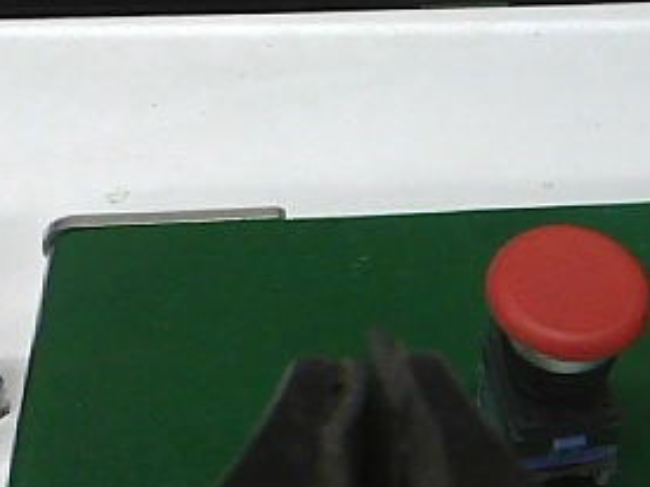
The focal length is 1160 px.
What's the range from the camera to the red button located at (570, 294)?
10.8 inches
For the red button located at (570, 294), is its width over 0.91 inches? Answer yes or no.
yes
